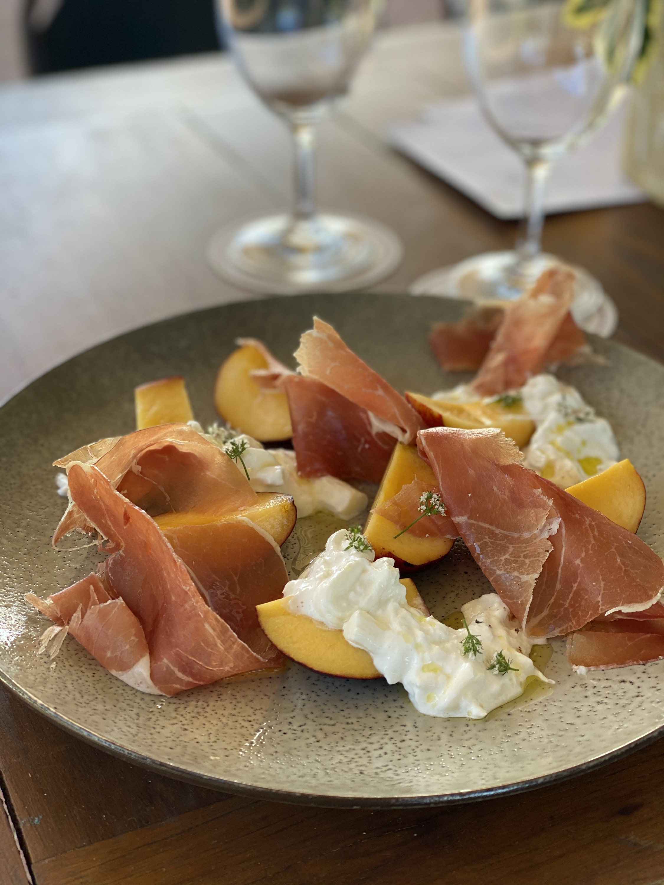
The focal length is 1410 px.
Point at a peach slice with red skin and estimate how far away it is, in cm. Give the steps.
Pixel: (321, 638)
Edges: (266, 634), (426, 615)
Size in the image = sqrt((426 - 266)^2 + (634 - 615)^2) = 161 px
Actual size ≈ 5.2 cm
Depth = focal length * actual size / size in the image = 1410 * 5.2 / 161 = 45.5 cm
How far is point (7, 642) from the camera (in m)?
0.46
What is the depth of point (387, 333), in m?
0.63
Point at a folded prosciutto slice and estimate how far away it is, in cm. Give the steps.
Pixel: (151, 595)
Edges: (68, 469), (217, 678)
Size in the image = sqrt((217 - 68)^2 + (678 - 469)^2) = 257 px
Actual size ≈ 8.5 cm
Depth = focal length * actual size / size in the image = 1410 * 8.5 / 257 = 46.6 cm
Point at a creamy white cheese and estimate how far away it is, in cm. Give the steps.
Pixel: (413, 634)
Edges: (304, 573), (520, 692)
Size in the image = sqrt((520 - 304)^2 + (692 - 573)^2) = 247 px
Actual size ≈ 8.0 cm
Depth = focal length * actual size / size in the image = 1410 * 8.0 / 247 = 45.7 cm
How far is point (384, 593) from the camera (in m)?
0.46
